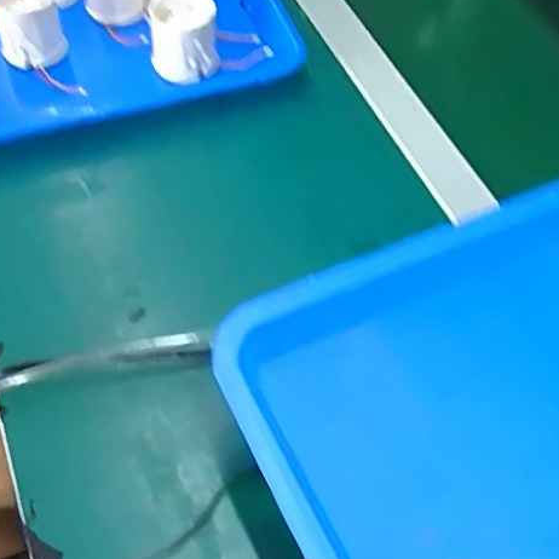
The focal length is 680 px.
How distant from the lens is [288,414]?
1.293 ft

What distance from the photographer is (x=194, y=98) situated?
0.568 meters

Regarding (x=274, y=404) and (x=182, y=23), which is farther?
(x=182, y=23)

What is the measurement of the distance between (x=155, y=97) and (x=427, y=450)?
35.1cm

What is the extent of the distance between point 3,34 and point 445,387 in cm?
45.8

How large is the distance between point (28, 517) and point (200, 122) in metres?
0.341

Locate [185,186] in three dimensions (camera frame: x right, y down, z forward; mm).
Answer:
(-80, -76, 566)

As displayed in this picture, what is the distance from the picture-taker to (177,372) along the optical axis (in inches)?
17.28

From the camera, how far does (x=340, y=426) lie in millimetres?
406

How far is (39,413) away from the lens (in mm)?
416

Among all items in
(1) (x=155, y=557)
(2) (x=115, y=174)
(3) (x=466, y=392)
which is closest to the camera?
(1) (x=155, y=557)

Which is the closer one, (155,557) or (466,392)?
(155,557)

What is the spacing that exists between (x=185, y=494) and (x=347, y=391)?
0.376ft

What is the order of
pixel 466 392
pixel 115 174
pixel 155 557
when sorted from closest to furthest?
pixel 155 557
pixel 466 392
pixel 115 174

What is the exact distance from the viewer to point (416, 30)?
153.5 cm

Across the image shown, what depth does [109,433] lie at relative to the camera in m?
0.414

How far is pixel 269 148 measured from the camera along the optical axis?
586 millimetres

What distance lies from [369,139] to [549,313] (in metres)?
0.258

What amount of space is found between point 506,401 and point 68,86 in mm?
432

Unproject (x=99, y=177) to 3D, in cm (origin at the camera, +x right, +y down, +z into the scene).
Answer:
(-14.9, -8.3, 54.7)

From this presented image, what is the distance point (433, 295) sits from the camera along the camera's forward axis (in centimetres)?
40.1

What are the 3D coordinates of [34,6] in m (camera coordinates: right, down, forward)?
(-0.205, -0.225, 0.556)

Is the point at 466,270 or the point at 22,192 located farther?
the point at 22,192
